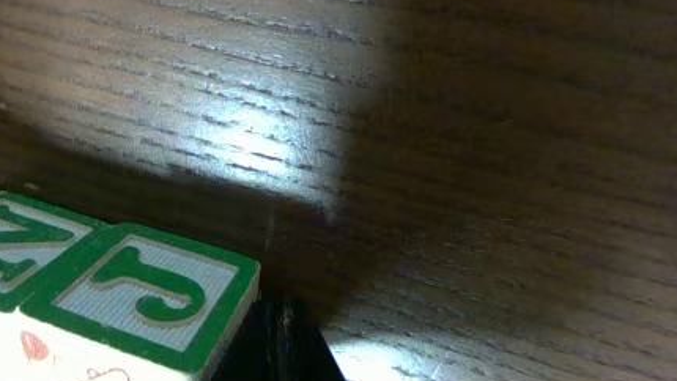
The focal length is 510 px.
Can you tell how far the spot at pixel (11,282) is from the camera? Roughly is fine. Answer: 8 centimetres
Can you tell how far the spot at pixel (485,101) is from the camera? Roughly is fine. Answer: 8 centimetres
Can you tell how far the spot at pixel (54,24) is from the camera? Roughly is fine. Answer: 8 centimetres
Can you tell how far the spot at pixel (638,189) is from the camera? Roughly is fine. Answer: 8 centimetres
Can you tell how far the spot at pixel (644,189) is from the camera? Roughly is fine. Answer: 8 centimetres
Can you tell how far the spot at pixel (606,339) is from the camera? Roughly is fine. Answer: 9 centimetres
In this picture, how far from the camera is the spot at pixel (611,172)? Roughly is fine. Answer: 8 centimetres
